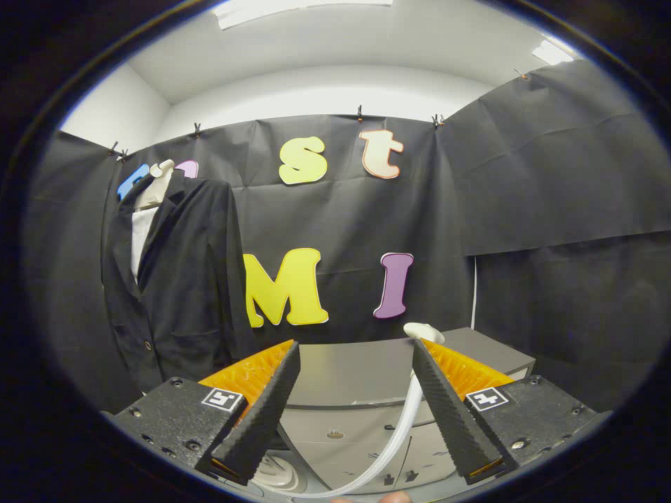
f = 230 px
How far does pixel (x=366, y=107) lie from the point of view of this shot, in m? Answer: 0.898
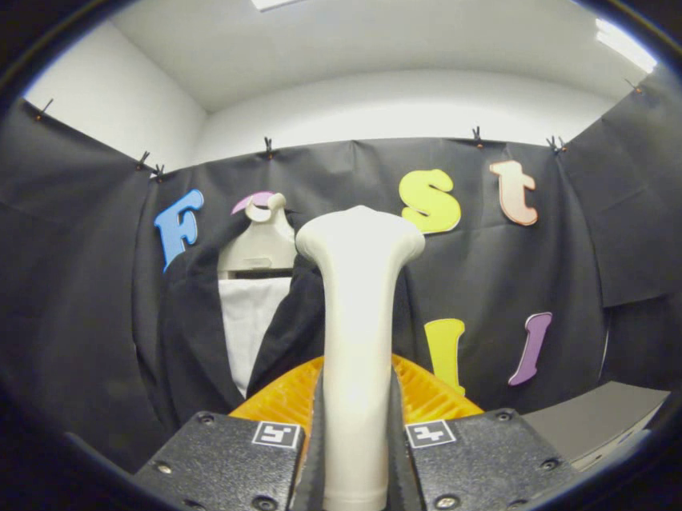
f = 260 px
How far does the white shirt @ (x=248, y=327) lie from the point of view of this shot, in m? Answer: 0.328
